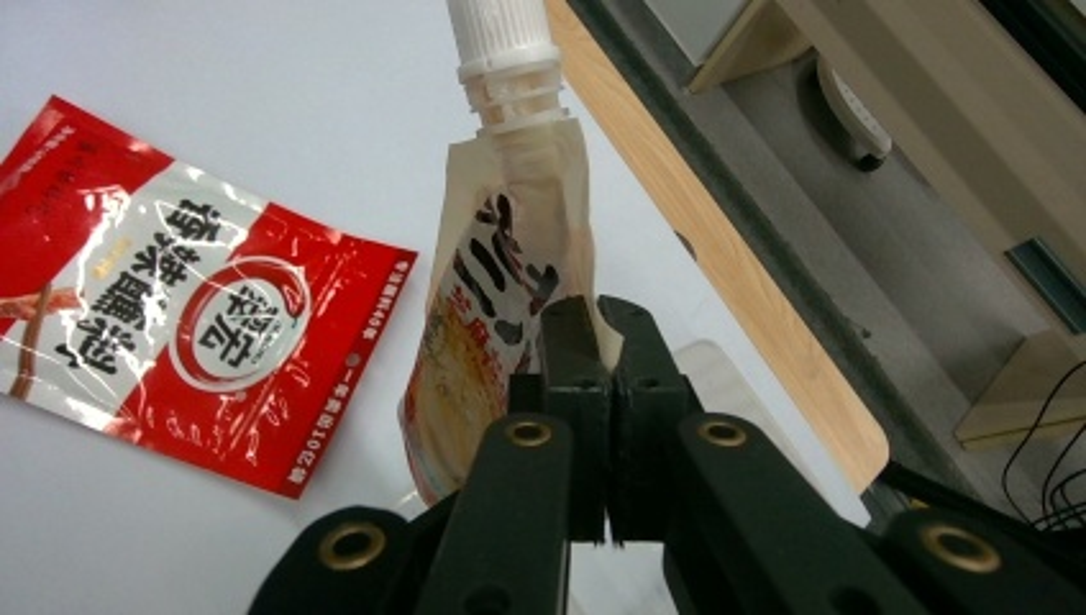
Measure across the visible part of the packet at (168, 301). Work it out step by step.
Actual size ~ 15.7 cm
Opposite edges: (111, 433), (222, 179)
Apparent size = sqrt((222 - 111)**2 + (433 - 179)**2) = 277 px
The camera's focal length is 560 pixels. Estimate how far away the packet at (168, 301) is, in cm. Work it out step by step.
Depth = focal length * actual size / apparent size = 560 * 15.7 / 277 = 31.7 cm
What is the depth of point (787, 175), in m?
1.553
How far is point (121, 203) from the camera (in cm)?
30.4
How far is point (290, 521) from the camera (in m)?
0.283
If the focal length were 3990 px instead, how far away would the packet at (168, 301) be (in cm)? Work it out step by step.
Depth = focal length * actual size / apparent size = 3990 * 15.7 / 277 = 226.1 cm
